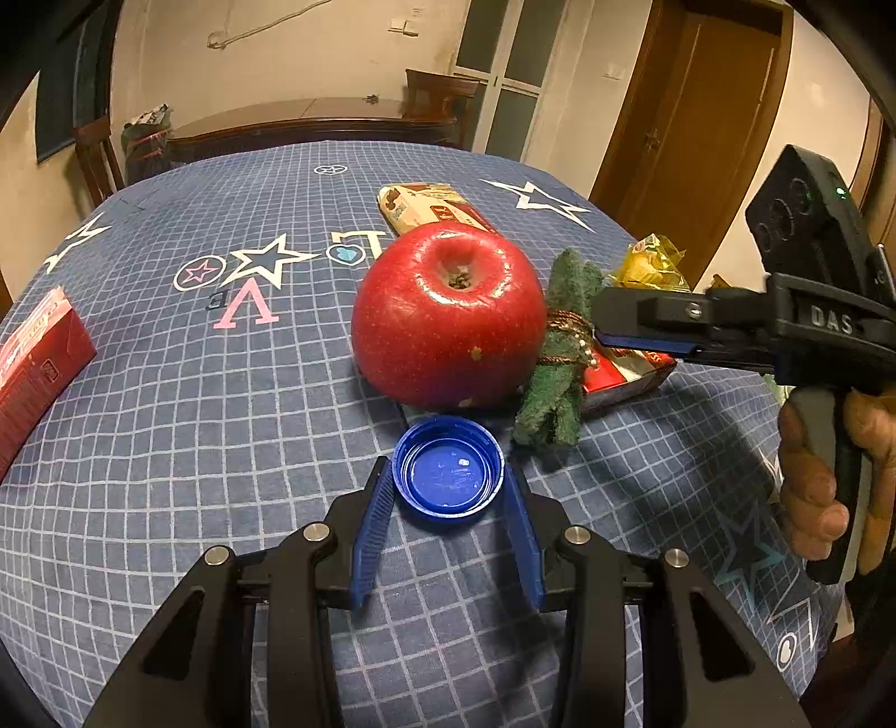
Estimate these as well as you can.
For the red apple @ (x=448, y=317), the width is 7 cm.
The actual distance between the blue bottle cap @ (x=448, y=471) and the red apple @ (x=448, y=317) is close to 6 cm.
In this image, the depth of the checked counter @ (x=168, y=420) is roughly 12 cm.
